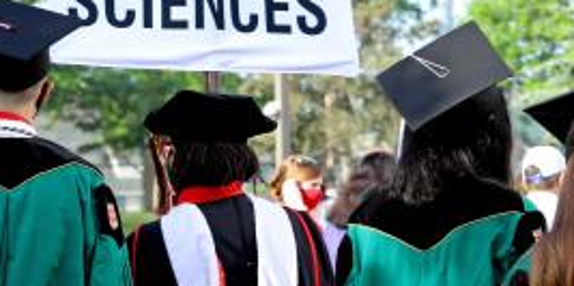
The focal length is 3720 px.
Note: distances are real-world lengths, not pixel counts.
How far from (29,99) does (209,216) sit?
135 cm

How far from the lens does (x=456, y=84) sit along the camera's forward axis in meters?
9.78

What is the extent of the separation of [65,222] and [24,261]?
173 millimetres

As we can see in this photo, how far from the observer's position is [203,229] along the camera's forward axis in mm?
11559

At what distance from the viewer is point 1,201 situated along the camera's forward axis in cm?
1020

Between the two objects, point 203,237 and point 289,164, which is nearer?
point 203,237

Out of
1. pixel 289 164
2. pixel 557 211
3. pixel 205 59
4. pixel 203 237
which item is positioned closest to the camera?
pixel 557 211

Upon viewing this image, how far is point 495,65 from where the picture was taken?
983cm

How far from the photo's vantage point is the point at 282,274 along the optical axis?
462 inches

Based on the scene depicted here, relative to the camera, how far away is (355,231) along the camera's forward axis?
9.85 meters

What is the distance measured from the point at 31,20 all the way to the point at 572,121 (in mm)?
2213

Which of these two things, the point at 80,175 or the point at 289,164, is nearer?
the point at 80,175

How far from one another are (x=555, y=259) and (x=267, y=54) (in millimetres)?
7522

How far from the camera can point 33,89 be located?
1040 cm

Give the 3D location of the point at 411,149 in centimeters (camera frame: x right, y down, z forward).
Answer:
(33, 2, 985)

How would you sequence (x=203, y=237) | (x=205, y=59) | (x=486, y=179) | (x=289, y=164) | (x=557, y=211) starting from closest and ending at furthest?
(x=557, y=211)
(x=486, y=179)
(x=203, y=237)
(x=205, y=59)
(x=289, y=164)

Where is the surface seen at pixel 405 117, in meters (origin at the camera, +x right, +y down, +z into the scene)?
(0.31, -0.07, 9.80)

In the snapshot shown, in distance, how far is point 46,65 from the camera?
34.2 feet

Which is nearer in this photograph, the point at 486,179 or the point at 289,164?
the point at 486,179

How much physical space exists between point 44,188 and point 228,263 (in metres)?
1.48

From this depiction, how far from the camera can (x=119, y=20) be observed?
607 inches

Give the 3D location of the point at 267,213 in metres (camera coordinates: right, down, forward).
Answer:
(-0.06, 0.22, 11.79)

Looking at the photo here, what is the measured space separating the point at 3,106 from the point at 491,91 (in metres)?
1.43
